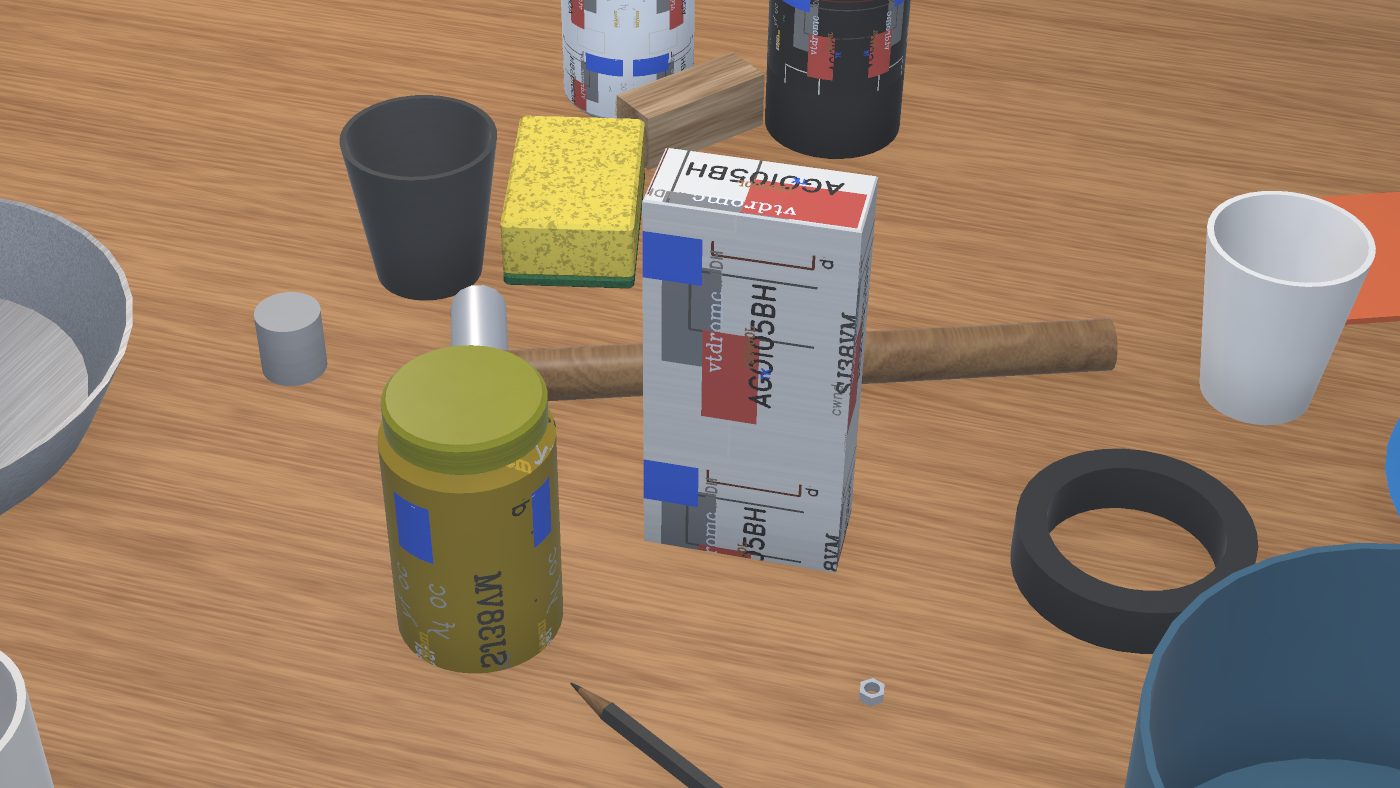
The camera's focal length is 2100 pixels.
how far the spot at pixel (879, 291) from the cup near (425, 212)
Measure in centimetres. 23
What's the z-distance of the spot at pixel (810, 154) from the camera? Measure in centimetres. 115
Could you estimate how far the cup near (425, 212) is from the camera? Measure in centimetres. 100
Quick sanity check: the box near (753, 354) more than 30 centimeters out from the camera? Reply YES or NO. YES
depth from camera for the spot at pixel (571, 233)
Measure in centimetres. 104
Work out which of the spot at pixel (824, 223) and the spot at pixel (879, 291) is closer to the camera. spot at pixel (824, 223)
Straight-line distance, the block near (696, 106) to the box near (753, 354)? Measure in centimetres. 33
